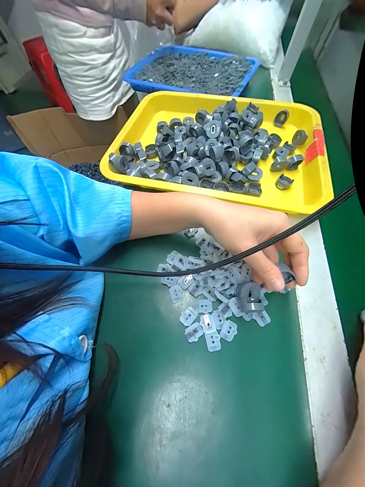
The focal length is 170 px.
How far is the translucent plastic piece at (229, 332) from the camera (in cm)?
20.2
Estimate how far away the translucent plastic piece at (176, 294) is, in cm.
22.3
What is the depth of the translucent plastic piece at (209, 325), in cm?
20.4
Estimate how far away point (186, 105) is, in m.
0.32
